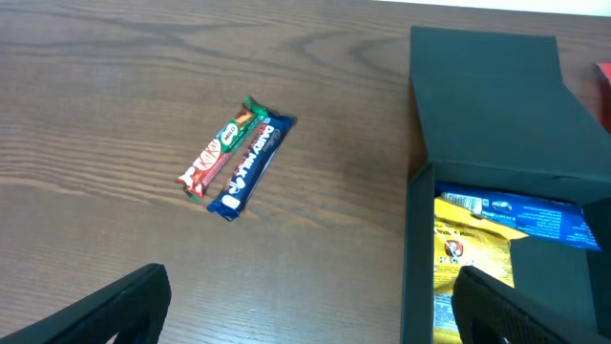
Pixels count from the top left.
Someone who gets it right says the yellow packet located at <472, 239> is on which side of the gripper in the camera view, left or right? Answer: Right.
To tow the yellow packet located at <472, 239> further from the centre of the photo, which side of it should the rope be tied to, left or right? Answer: Right.
